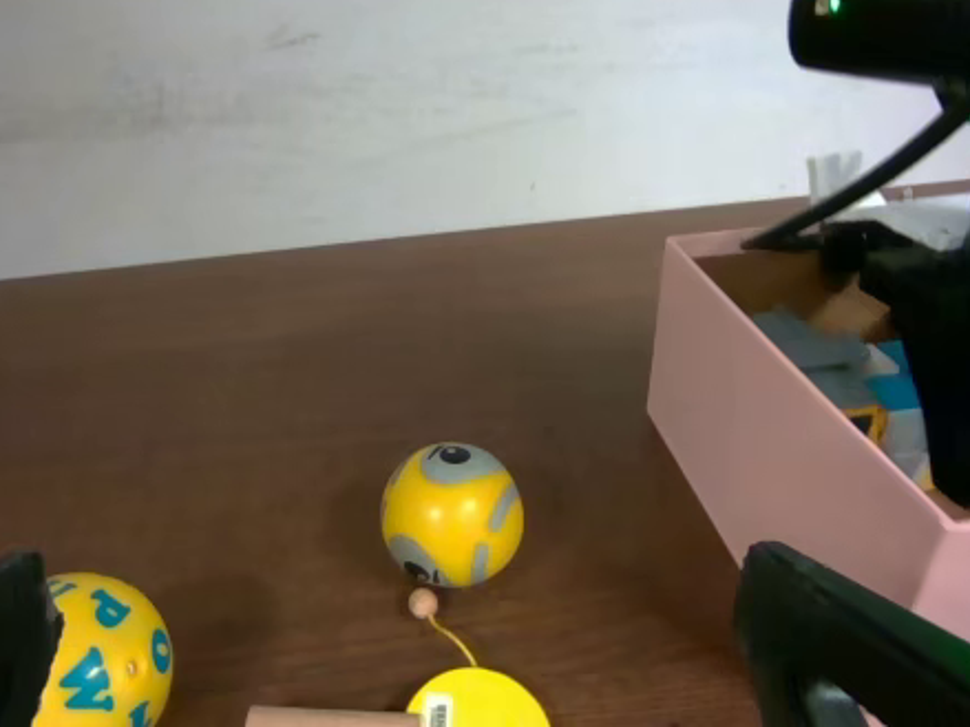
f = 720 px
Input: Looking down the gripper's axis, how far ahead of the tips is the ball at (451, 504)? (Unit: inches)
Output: 6
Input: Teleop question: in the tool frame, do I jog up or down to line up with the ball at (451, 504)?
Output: down
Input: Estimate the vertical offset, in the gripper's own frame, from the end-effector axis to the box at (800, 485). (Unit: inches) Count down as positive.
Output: 3
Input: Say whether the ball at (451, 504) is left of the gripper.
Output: No
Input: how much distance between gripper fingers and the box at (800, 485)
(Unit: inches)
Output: 8
